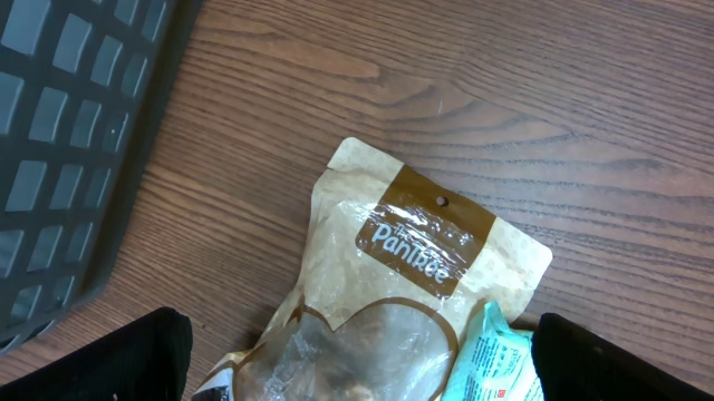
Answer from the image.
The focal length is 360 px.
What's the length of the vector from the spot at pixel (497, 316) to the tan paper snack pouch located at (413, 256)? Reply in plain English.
Roughly 2.3 inches in a straight line.
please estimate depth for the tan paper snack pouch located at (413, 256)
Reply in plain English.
It's 8.8 inches away.
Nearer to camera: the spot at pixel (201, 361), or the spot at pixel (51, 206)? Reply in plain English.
The spot at pixel (51, 206), by the look of it.
